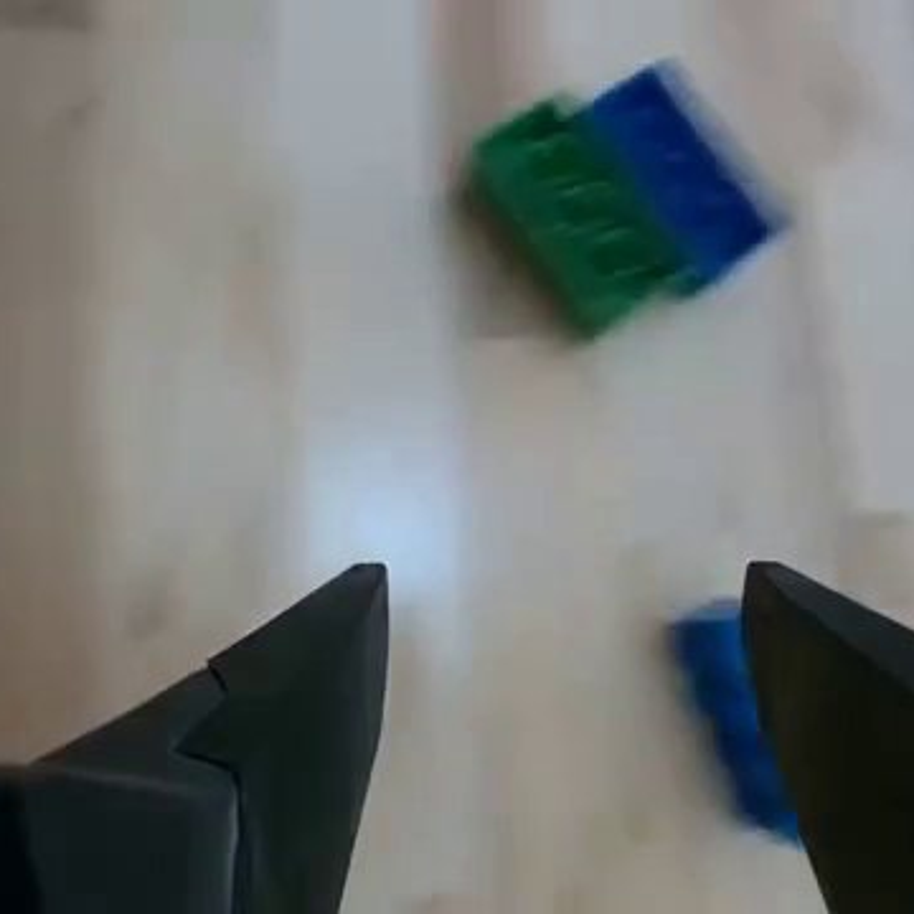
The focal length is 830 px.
Sweeping your eyes across this photo in one direction, from which side, right or left, should you start so that the green block seen at (549, 178) is seen before the blue block seen at (707, 204)?
[A] left [B] right
[A] left
If a laser pointer's dot moved from the blue block seen at (707, 204) to the green block seen at (549, 178) on a screen displaying this picture, would it travel right or left?
[A] right [B] left
[B] left
